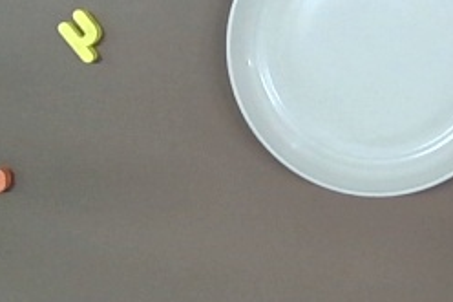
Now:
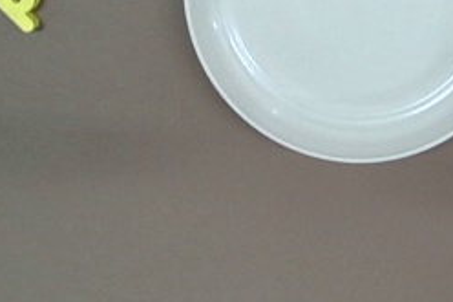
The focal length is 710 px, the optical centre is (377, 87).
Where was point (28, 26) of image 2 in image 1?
[88, 58]
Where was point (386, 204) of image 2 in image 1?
[388, 237]
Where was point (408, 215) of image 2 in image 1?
[407, 249]
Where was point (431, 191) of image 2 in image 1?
[429, 228]
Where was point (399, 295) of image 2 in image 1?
out of view
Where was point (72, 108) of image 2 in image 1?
[117, 133]
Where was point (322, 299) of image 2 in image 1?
out of view
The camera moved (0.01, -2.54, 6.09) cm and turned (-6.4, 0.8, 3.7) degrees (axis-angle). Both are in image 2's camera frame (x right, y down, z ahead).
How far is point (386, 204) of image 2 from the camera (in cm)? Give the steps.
In image 1: (388, 237)
Lens distortion: small
Without the rotation = (388, 237) rotated by (6.4, -0.8, -3.7) degrees = (385, 155)
Disparity in y = 155 - 204 = -49 px
Pixels from centre = 155 - 87 = 68 px
Depth = (focal length · move down - pixels from centre · move ahead) / disparity = (710 · (-2.54) - 68 · 6.09) / (-49) = (-1803.4 - 414.12) / (-49) = -2217.52 / (-49) = 45.3 cm
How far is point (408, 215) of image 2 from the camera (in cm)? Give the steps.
In image 1: (407, 249)
Lens distortion: small
Without the rotation = (407, 249) rotated by (6.4, -0.8, -3.7) degrees = (404, 165)
Disparity in y = 165 - 215 = -50 px
Pixels from centre = 165 - 87 = 78 px
Depth = (focal length · move down - pixels from centre · move ahead) / disparity = (710 · (-2.54) - 78 · 6.09) / (-50) = (-1803.4 - 475.02) / (-50) = -2278.42 / (-50) = 45.6 cm
